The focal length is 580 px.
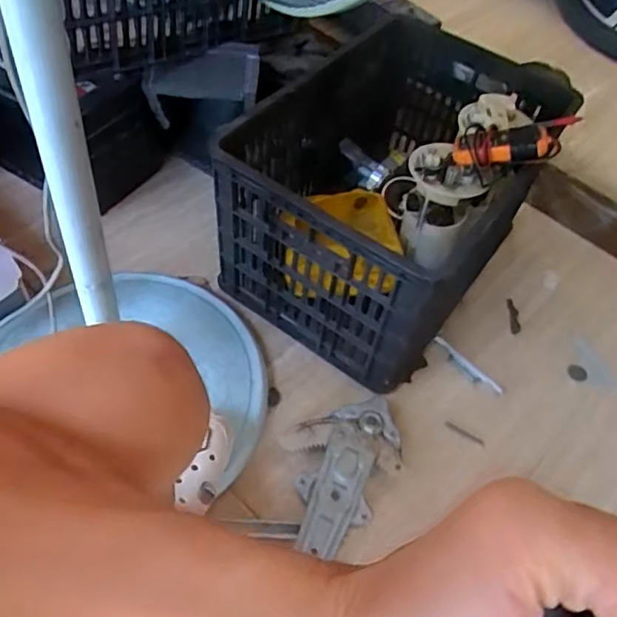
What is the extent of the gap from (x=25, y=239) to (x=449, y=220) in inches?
26.78

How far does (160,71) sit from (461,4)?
1000 mm

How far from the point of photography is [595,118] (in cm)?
125.0

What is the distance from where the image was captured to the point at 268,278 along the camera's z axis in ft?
2.67

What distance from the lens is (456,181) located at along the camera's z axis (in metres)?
0.78

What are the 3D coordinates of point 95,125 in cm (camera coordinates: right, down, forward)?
(-31.2, -26.9, 85.2)

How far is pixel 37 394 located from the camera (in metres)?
0.24

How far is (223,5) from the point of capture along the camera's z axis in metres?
0.90

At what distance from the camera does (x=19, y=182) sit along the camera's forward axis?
1.00 m

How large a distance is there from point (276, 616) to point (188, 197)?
3.021ft

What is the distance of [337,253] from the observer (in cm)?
67.9

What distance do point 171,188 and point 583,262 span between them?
738 mm

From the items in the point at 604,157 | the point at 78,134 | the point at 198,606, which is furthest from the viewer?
the point at 604,157

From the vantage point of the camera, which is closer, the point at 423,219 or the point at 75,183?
the point at 75,183

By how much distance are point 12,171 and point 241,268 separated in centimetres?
48.1

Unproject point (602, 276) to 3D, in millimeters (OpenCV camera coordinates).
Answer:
(511, -56, 1009)

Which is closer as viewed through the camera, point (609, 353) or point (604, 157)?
point (609, 353)

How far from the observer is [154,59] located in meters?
0.84

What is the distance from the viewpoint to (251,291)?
866 mm

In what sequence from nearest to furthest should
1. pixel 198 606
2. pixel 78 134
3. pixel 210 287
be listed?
pixel 198 606 < pixel 78 134 < pixel 210 287

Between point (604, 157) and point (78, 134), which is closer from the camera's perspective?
point (78, 134)

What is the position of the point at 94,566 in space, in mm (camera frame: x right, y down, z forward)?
(-66, 80, 179)

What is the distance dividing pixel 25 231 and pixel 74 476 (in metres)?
0.86
